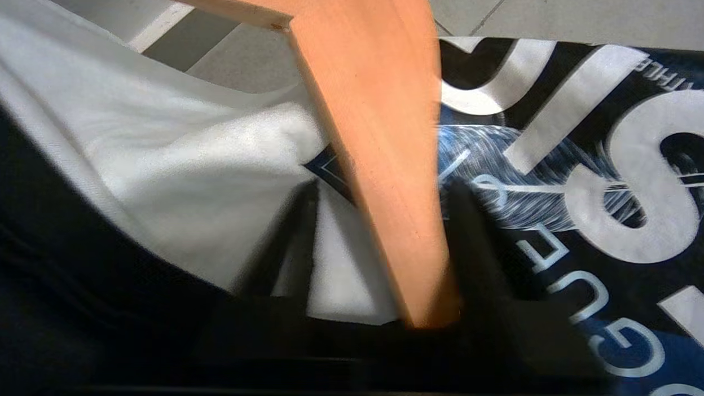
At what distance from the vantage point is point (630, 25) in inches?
25.66

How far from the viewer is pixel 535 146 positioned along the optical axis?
10.4cm

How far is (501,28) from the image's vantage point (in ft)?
1.985

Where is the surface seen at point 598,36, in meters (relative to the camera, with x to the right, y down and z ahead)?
(0.431, -0.283, 0.634)

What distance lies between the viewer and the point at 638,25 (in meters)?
0.655

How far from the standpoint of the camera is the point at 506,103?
105mm

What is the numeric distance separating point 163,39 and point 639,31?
784mm

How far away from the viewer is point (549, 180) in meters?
0.101

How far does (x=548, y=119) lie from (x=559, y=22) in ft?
2.185

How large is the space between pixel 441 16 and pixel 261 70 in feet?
0.985

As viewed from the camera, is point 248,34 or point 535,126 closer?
point 535,126

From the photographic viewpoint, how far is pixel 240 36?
530 millimetres

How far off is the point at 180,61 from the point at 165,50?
2.9 cm

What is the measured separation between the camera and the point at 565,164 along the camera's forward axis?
0.324 feet

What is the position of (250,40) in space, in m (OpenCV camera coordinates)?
(-0.148, -0.230, 0.534)
